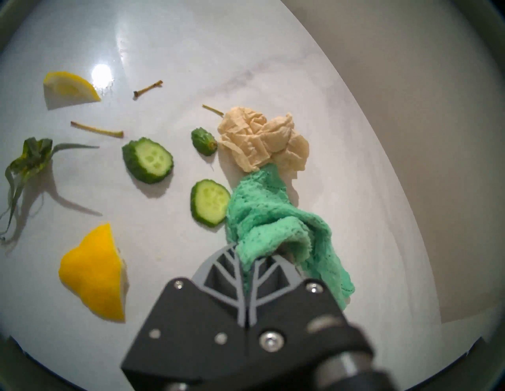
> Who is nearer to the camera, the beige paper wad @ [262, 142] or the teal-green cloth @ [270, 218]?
teal-green cloth
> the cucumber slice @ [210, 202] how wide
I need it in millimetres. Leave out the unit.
25
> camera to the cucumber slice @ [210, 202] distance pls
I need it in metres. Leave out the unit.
0.12
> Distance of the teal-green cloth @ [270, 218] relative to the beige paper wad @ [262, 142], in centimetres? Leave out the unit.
6
